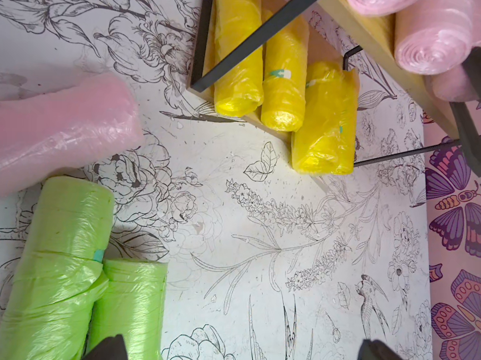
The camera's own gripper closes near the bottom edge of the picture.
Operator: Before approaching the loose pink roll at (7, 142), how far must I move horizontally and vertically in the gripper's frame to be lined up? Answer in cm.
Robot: Left 14.9 cm / up 4.3 cm
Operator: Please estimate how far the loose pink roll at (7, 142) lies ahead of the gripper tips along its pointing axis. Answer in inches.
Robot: 4.1 in
